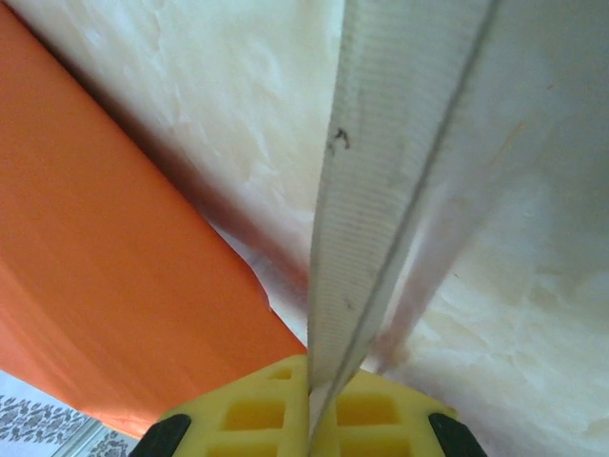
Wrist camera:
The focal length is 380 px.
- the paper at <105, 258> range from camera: 17.6 cm
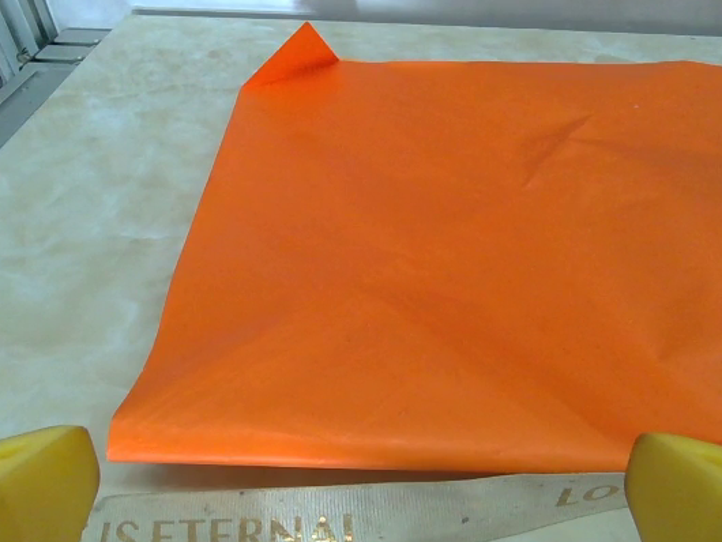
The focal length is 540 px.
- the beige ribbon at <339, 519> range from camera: 16.0 cm
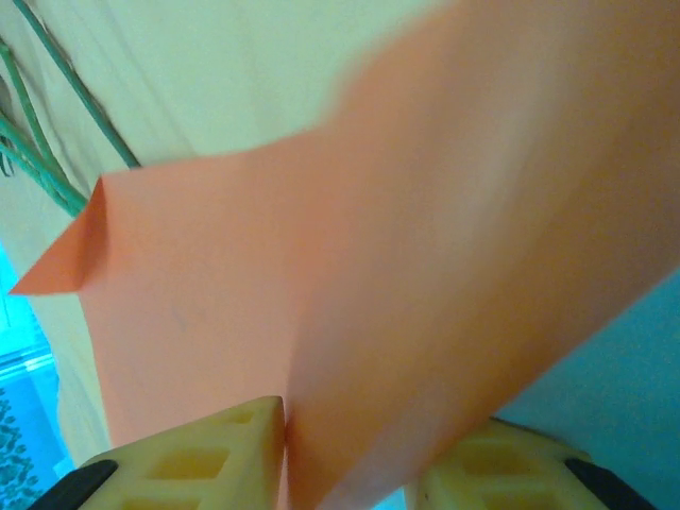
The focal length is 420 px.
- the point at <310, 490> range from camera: 9.4 cm
